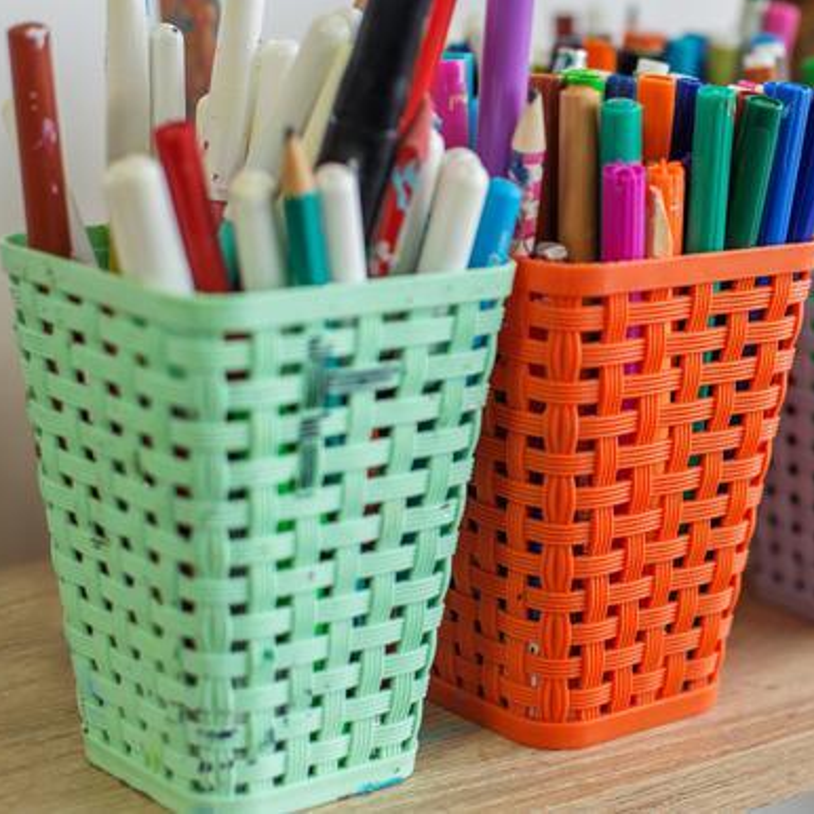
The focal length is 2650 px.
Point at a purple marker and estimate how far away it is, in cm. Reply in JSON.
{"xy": [507, 47], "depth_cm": 54.9}
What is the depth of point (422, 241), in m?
0.528
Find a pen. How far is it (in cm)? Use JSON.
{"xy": [380, 76], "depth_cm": 50.9}
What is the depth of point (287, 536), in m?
0.516
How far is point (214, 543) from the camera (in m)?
0.508
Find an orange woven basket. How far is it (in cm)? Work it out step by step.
Location: (618, 490)
Edges: (526, 743), (699, 258)
Span in pixels = √((699 - 526)² + (743 - 258)²) = 515 px
Real span ≈ 11.1 cm
Depth = focal length × real span / span in pixels = 2650 × 11.1 / 515 = 57.1 cm
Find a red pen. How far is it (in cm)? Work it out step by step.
Location: (39, 140)
Edges: (26, 22), (51, 254)
Span in pixels = √((51 - 26)² + (254 - 22)²) = 233 px
Real span ≈ 4.6 cm
Depth = focal length × real span / span in pixels = 2650 × 4.6 / 233 = 52.3 cm
